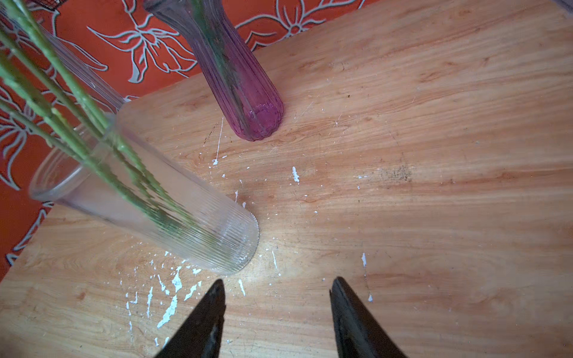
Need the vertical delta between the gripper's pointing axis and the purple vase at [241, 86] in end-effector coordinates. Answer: 0.060 metres up
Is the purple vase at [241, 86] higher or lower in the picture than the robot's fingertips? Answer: higher
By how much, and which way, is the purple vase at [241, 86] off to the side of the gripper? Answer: 0.053 metres left
